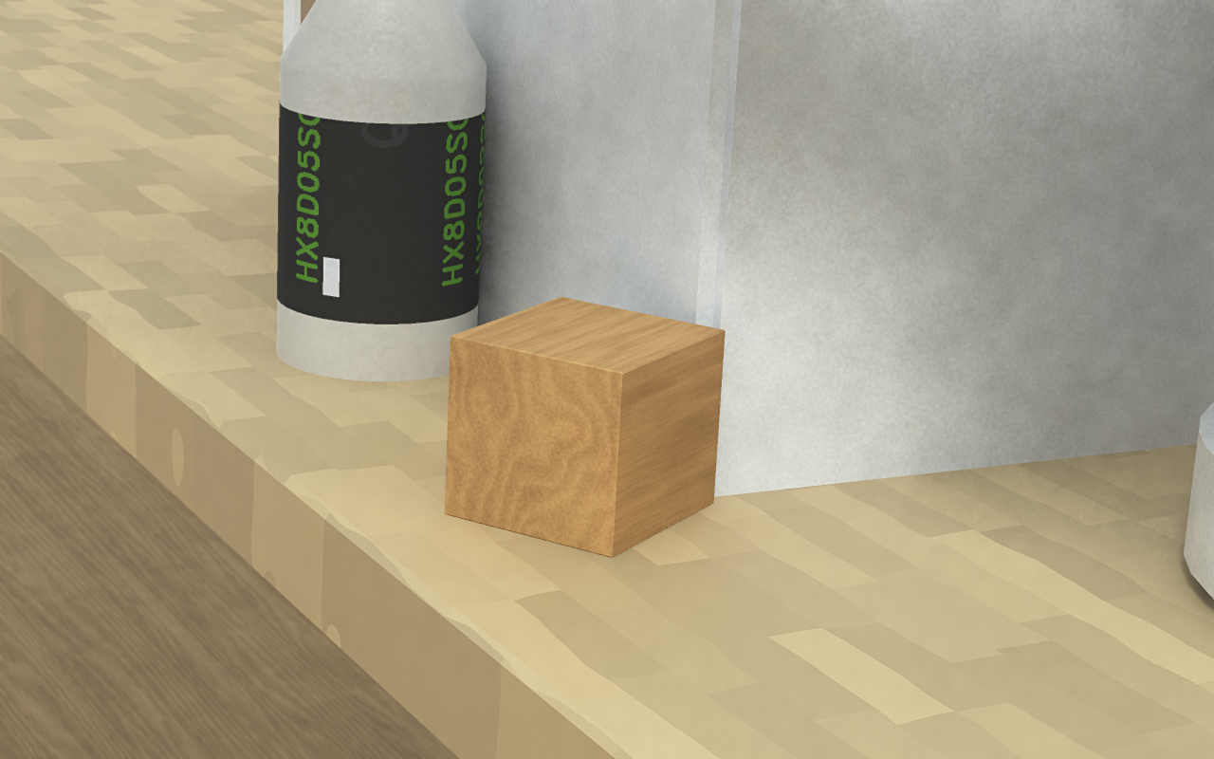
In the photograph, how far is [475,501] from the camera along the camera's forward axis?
515 millimetres

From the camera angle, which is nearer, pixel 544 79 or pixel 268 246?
pixel 544 79

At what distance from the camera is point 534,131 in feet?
1.974

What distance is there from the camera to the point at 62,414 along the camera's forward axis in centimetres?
281.8

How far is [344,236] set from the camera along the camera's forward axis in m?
0.603

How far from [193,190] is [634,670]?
1.362ft

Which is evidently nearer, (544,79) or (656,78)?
(656,78)

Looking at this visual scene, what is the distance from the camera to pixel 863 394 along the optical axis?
55.1cm

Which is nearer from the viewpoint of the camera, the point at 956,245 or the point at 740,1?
the point at 740,1

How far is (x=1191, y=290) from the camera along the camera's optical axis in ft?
1.914

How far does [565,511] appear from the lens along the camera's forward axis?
1.653 ft

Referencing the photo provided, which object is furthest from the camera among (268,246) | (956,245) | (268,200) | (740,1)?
(268,200)

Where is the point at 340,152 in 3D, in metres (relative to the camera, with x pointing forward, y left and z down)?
(0.598, 0.066, -0.056)

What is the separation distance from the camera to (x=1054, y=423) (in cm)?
57.7

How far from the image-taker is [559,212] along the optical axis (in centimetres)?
59.2

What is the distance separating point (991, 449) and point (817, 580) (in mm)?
93

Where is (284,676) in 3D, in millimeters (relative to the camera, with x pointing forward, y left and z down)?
(2131, 284, 261)

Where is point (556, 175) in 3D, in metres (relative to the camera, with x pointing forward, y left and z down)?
(0.592, 0.012, -0.050)

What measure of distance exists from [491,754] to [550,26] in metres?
0.204

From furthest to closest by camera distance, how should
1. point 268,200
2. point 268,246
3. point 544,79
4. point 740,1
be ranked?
1. point 268,200
2. point 268,246
3. point 544,79
4. point 740,1

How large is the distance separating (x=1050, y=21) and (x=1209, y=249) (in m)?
0.077

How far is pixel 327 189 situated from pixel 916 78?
0.155 meters

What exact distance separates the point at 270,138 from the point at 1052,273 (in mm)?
420
